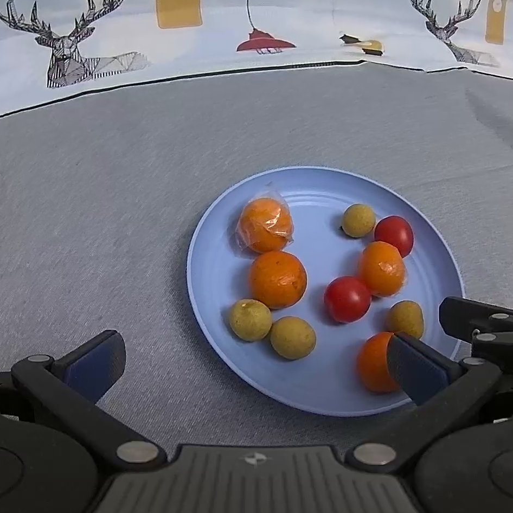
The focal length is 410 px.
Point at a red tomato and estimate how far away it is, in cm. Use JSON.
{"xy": [346, 299], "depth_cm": 25.7}
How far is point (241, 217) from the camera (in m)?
0.281
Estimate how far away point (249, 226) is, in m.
0.277
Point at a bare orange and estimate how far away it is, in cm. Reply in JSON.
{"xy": [277, 279], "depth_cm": 25.3}
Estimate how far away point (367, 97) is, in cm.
44.3
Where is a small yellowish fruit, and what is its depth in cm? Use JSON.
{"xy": [359, 220], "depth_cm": 30.6}
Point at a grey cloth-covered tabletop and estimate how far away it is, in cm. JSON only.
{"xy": [25, 227], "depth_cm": 28.2}
